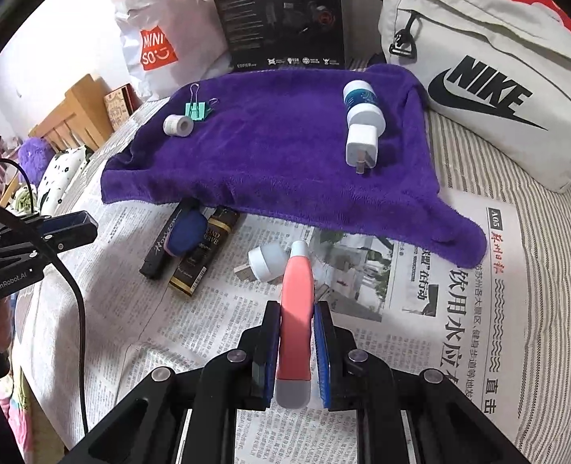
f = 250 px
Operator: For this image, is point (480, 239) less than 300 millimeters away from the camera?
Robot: Yes
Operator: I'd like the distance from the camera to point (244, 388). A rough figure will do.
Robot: ~64 millimeters
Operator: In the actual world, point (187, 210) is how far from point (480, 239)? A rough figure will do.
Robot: ~229 millimeters
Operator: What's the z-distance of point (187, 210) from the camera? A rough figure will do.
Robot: ~202 millimeters
